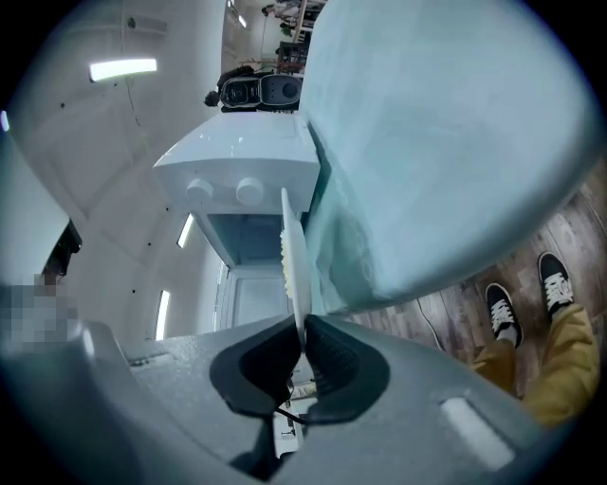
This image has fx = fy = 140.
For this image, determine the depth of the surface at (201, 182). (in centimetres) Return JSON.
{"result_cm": 15.9}

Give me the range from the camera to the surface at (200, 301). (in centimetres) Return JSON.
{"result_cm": 277.6}

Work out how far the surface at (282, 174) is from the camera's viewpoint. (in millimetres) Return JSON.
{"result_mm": 175}

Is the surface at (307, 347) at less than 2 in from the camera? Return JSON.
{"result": false}

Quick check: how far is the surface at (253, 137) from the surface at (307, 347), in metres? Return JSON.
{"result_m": 0.274}

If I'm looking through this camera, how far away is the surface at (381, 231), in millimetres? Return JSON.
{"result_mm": 97}

